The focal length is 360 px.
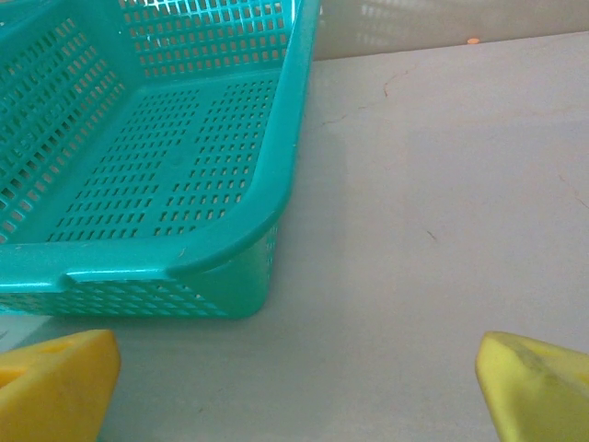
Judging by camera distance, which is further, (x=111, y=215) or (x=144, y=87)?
(x=144, y=87)

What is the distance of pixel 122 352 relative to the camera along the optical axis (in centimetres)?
19.9

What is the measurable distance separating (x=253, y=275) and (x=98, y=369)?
0.08m

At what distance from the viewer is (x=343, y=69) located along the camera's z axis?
36.7cm

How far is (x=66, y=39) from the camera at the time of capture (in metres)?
0.34

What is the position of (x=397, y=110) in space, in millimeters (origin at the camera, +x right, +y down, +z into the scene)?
(88, -94, 304)

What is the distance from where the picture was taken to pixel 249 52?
37.4 cm

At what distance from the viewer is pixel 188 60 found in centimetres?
38.7

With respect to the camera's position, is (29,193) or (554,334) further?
(29,193)

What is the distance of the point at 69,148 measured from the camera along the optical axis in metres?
0.32

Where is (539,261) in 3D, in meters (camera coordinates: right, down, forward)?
(0.132, 0.022, 0.191)

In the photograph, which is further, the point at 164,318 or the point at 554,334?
the point at 164,318

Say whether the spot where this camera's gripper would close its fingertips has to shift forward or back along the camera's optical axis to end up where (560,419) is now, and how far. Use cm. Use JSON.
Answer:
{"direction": "back", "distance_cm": 2.7}

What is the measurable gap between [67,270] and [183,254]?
0.115ft

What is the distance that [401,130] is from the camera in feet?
0.94

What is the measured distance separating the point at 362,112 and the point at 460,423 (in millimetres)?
240

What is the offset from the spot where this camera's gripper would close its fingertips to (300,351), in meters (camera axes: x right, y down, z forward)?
(0.003, 0.032, 0.088)

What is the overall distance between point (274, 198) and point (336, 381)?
0.11 metres

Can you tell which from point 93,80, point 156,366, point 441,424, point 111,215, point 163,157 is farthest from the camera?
point 93,80

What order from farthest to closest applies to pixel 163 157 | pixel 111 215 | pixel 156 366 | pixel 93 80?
pixel 93 80
pixel 163 157
pixel 111 215
pixel 156 366

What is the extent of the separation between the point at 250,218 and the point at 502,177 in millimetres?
201

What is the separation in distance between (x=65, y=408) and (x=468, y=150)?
266 millimetres

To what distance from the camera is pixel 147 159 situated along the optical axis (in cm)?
31.5

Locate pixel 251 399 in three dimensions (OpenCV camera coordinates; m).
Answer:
(-0.019, 0.084, 0.171)

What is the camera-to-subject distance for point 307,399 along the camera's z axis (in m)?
0.17

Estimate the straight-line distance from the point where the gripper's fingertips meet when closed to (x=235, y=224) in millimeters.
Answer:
38

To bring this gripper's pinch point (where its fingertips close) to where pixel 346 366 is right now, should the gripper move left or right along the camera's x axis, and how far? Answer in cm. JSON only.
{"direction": "right", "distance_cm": 2.4}
